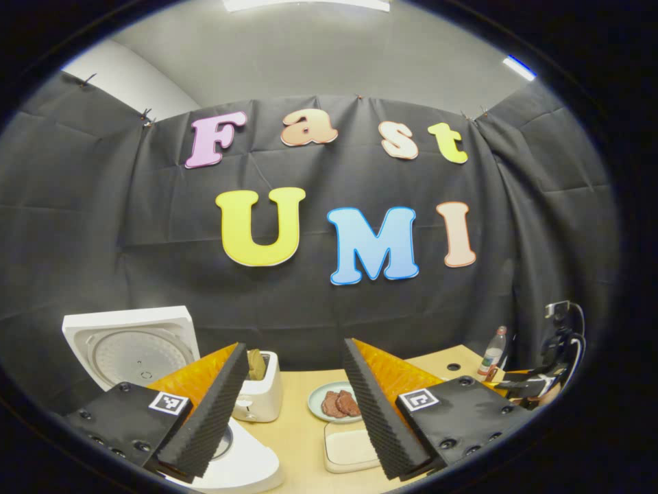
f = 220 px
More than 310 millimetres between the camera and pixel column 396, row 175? yes
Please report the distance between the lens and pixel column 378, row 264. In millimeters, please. 755
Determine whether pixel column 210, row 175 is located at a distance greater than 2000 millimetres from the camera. no
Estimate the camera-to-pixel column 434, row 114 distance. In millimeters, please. 777
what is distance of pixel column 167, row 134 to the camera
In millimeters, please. 641
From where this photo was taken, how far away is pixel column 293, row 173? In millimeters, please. 720
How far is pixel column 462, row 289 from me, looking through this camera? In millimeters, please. 772
